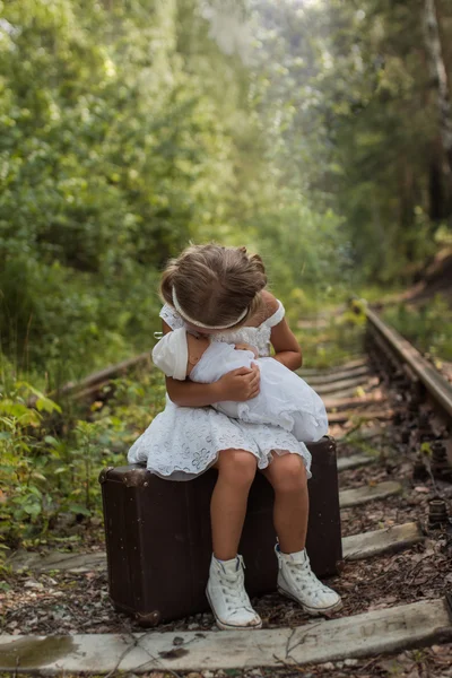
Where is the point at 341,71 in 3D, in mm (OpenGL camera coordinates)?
(1821, 4201, -12820)

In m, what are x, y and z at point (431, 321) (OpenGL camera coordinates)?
(2.70, 0.23, -10.73)

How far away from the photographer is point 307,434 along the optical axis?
9.72 ft

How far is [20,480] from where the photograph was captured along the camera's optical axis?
3.79m

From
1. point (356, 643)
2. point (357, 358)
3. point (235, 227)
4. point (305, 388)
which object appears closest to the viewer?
point (356, 643)

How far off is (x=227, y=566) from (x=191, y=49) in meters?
22.0

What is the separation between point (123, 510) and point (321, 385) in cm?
477

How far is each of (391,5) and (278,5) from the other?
13.5 ft

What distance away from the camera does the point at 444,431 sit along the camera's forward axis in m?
4.66

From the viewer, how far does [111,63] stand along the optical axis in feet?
35.8

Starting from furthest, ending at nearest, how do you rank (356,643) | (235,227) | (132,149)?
(235,227)
(132,149)
(356,643)

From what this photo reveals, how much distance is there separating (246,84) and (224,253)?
74.7 ft

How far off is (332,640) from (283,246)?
12.7 meters

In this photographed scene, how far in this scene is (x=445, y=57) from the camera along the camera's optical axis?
17.4 metres

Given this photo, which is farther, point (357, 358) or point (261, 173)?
point (261, 173)

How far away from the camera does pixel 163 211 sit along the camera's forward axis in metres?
13.5

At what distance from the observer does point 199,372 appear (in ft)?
9.43

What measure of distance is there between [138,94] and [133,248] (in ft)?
8.43

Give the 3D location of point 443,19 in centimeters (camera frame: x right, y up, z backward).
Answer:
(458, 672, -1717)

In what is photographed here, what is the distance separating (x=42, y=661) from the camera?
8.18 feet

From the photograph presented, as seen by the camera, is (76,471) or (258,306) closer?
(258,306)

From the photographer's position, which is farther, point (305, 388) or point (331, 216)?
point (331, 216)

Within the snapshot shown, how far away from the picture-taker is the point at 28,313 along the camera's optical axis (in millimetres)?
6996
